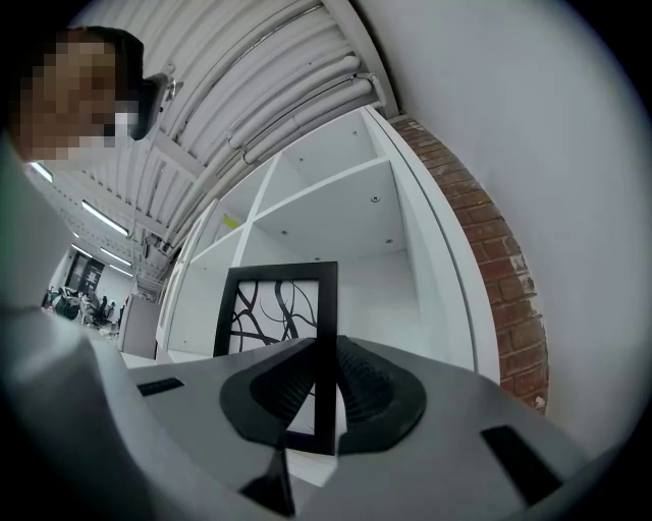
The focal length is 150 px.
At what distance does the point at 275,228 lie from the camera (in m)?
0.30

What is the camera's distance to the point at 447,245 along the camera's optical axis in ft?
0.34

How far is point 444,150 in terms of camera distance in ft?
1.62

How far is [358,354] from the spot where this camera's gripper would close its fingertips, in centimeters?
3.5

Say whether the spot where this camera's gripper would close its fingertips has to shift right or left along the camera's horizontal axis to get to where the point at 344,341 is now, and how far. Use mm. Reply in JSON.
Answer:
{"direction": "right", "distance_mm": 20}

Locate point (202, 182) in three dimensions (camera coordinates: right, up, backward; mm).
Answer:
(-1185, 751, -1140)

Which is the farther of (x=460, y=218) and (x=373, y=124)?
(x=460, y=218)

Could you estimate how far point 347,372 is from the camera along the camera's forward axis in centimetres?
8.9

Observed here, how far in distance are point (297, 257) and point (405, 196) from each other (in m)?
0.29

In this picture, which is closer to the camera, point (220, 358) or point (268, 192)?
point (220, 358)

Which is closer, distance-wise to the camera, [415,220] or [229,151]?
[415,220]

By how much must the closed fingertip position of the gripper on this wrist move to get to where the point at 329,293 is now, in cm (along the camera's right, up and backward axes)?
(1.0, 2.6, -2.1)

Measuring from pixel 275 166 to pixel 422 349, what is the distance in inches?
22.20

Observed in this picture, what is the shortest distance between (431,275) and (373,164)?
157mm

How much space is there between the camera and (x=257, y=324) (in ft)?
0.42

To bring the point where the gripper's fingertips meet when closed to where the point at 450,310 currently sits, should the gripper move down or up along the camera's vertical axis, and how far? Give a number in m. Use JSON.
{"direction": "up", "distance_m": 0.020}

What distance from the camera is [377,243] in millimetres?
338

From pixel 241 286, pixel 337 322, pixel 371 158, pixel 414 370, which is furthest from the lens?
pixel 371 158

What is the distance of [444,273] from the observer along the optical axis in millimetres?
96

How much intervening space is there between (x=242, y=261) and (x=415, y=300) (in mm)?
349

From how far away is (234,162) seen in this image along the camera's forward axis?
1.21 metres

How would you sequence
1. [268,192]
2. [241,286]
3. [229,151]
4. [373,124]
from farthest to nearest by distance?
[229,151] → [268,192] → [373,124] → [241,286]

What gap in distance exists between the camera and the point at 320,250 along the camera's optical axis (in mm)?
373

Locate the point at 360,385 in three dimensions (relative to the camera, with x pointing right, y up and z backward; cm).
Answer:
(1.9, -7.1, -7.3)

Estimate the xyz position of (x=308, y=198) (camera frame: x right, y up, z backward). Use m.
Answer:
(-0.029, 0.099, -0.234)

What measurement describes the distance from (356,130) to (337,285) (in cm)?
46.2

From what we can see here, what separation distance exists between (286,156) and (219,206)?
41.7cm
